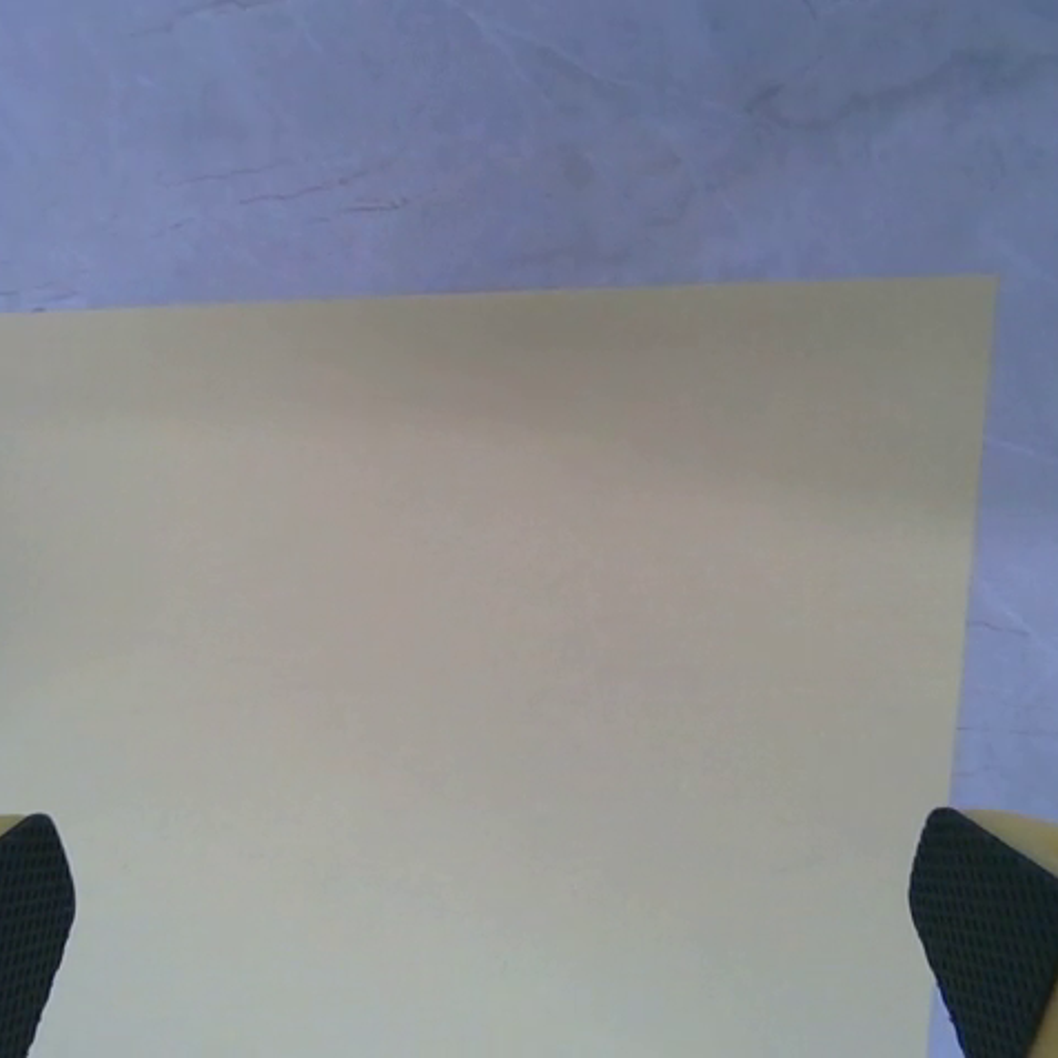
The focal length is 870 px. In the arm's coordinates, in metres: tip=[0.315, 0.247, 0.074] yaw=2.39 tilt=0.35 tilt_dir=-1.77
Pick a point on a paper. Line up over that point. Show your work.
Paper: at (464, 668)
Going straight down, the gripper lands at: (555, 665)
Gap right in the image ~ -0.017 m
Gap up in the image ~ -0.002 m
Image right, in the arm's axes = (cos(yaw), sin(yaw)) = (cos(2.39), sin(2.39)) = (-0.731, 0.683)
Image up, in the arm's axes = (-sin(yaw), cos(yaw)) = (-0.683, -0.731)
Move = gap right * image right + gap up * image up = -0.017 * (-0.731, 0.683) + (-0.002) * (-0.683, -0.731) = (0.014, -0.010) m
New position = tip + move = (0.315, 0.247) + (0.014, -0.010) = (0.329, 0.237) m
Length of the move = sqrt(0.014**2 + (-0.010)**2) = 0.017 m
Lined up already (within 0.02 m)? 0.017 < 0.02, so yes
